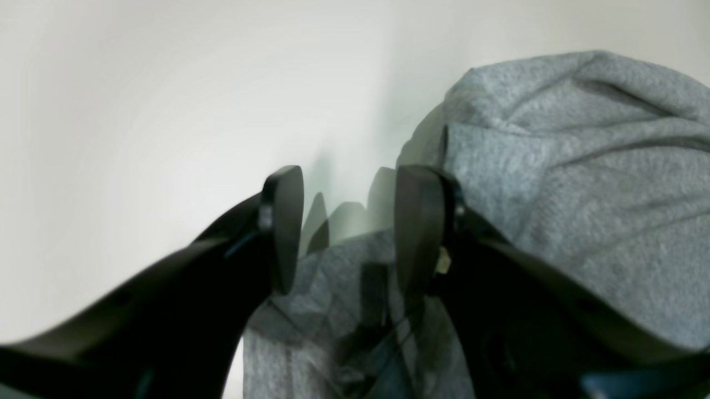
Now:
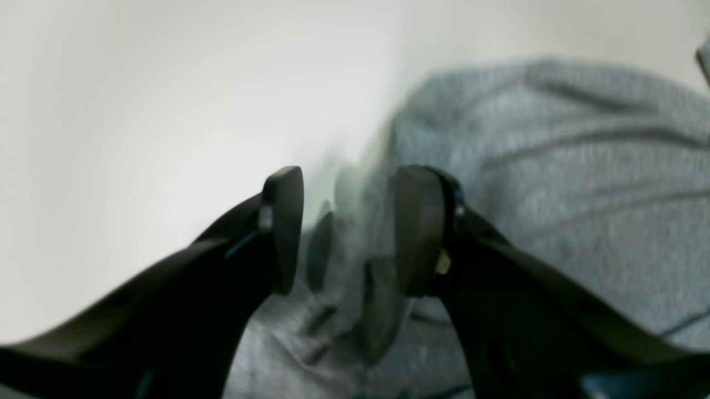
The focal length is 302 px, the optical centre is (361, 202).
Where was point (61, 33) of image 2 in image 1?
[90, 35]
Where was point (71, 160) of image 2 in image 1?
[98, 166]
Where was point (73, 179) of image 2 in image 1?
[100, 186]
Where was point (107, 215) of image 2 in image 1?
[134, 224]
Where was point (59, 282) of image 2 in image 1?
[84, 293]
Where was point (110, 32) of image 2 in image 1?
[140, 35]
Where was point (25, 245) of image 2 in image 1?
[50, 254]
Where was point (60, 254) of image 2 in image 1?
[85, 264]
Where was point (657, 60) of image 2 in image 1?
[695, 68]
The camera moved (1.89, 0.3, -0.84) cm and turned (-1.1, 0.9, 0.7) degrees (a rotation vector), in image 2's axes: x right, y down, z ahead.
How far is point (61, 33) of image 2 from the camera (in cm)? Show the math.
In image 1: (90, 35)
Lens distortion: too large to triangulate
Depth ≈ 18.4 cm
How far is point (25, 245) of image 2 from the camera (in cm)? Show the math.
In image 1: (50, 254)
Lens distortion: too large to triangulate
Depth ≈ 16.4 cm
